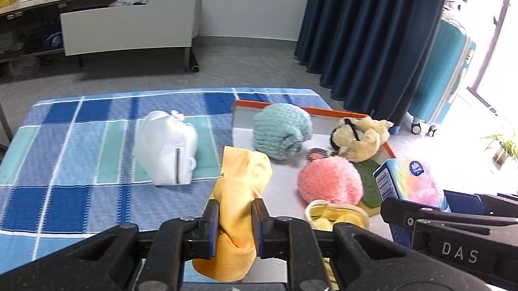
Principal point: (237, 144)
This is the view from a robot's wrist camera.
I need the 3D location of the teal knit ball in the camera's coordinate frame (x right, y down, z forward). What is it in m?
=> [0.061, -0.023, 0.339]
